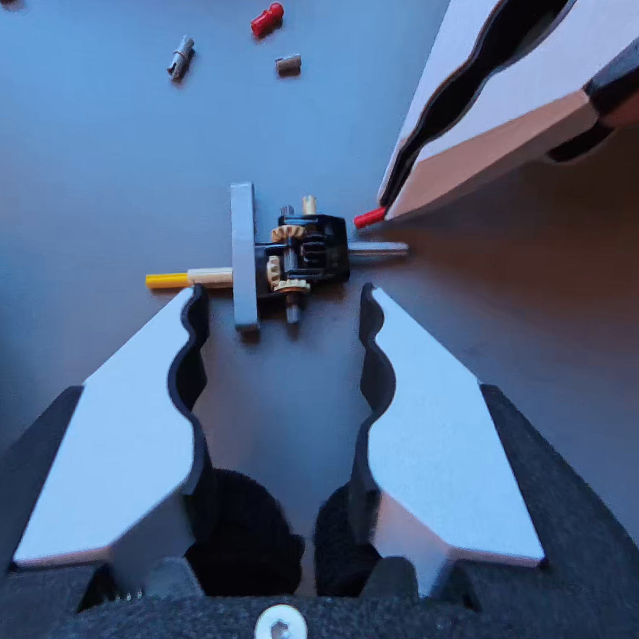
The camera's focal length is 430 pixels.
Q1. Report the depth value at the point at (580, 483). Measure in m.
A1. 0.075 m

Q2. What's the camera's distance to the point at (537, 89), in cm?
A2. 11.7 cm

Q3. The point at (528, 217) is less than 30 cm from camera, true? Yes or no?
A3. yes

